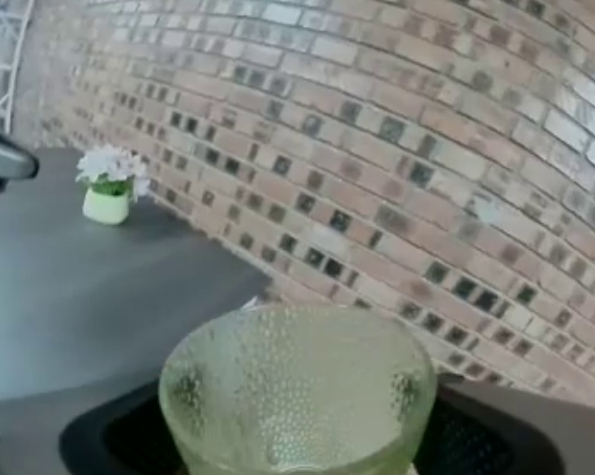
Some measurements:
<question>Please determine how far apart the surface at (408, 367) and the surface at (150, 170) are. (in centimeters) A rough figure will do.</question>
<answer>Roughly 99 cm.</answer>
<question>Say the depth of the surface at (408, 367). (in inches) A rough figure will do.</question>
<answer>It's about 3 in away.</answer>
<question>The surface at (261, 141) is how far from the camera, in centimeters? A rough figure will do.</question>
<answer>About 65 cm from the camera.</answer>
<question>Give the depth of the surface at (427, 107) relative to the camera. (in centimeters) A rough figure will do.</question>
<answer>Looks like 49 cm.</answer>
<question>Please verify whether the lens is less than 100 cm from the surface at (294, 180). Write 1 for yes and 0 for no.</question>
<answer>1</answer>
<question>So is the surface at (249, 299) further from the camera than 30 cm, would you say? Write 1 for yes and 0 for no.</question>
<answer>1</answer>
